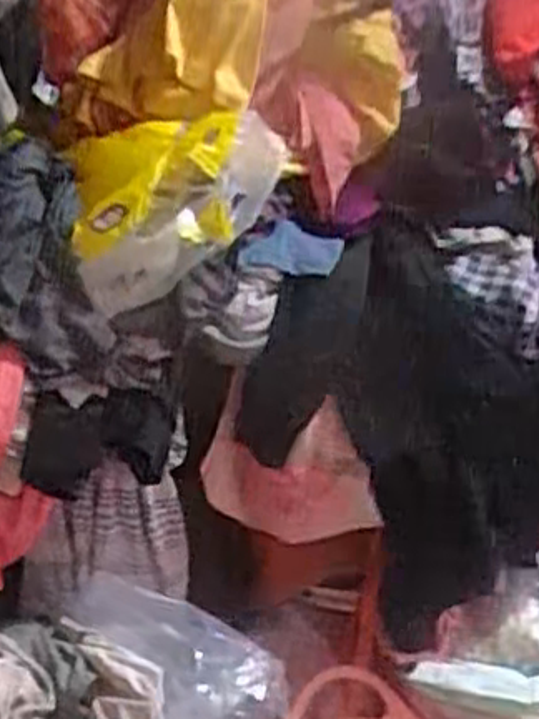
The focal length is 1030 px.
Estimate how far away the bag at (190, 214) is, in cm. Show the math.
Opposite edges: (66, 154), (289, 154)
Physical size ~ 22.6 cm
Size in the image = 289 - 66 = 223 px
Distance from the camera = focal length * physical size / size in the image = 1030 * 22.6 / 223 = 104.4 cm
